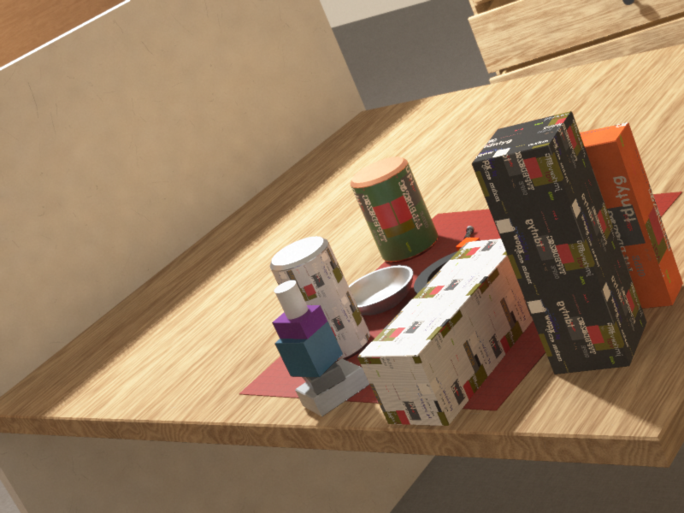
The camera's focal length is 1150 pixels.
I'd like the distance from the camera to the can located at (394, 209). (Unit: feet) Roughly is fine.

4 feet

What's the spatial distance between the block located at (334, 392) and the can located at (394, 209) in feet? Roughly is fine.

1 foot

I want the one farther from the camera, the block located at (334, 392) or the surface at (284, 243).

the surface at (284, 243)

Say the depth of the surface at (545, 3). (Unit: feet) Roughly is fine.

9 feet

